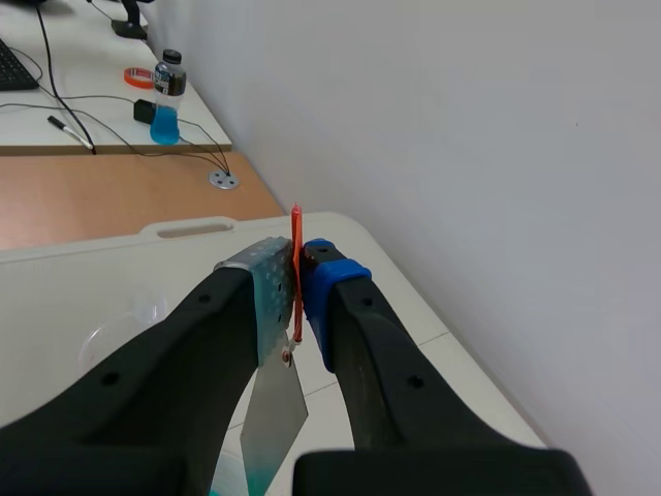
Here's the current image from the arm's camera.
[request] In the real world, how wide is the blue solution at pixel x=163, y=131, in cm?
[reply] Around 6.0 cm.
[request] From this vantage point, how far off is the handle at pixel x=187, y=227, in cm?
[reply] Around 56.6 cm.
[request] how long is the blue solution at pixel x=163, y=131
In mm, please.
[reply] Around 92 mm.
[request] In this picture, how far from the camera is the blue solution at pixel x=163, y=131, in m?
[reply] Around 1.010 m.
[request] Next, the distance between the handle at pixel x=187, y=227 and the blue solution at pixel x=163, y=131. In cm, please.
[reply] Around 56.3 cm.
